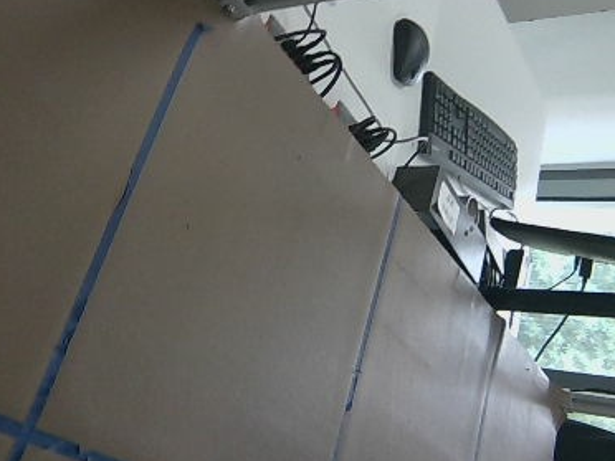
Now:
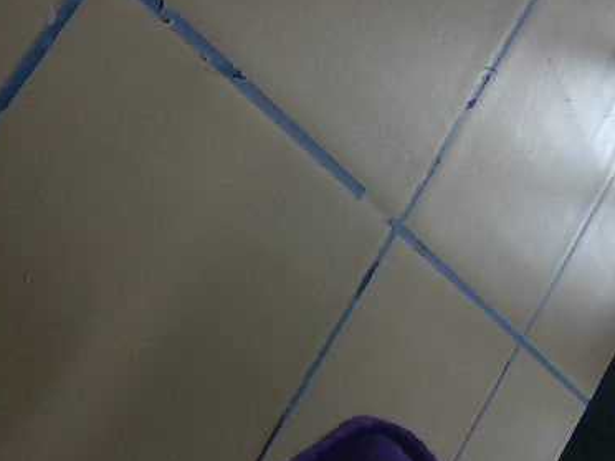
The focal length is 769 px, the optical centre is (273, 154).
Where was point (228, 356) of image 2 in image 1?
out of view
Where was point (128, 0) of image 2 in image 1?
[51, 460]
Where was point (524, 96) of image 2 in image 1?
[389, 379]
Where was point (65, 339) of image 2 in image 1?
out of view
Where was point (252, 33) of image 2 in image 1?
[155, 437]
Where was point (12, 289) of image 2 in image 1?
out of view
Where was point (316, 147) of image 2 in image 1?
out of view
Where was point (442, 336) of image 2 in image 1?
out of view
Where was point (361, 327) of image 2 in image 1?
out of view
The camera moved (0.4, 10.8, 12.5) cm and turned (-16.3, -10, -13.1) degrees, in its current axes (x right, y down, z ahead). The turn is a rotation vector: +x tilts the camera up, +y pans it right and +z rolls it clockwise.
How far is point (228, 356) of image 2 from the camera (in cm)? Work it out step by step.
Same point in image 1: out of view, so can't triangulate
Estimated depth ≈ 59.5 cm
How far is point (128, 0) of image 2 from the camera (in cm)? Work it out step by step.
Same point in image 1: (51, 460)
Lens distortion: small
Corrected for the turn = (51, 460) rotated by (16.3, 10, 13.1) degrees = (166, 184)
Shift in y = 184 − 0 = 184 px
Pixels from centre = 184 − 154 = 30 px
Depth = (focal length × move down − pixels from centre × move ahead) ÷ shift = (769 × 10.8 − 30 × 12.5) ÷ 184 = (8305.2 − 375) ÷ 184 = 7930.2 ÷ 184 = 43.1 cm
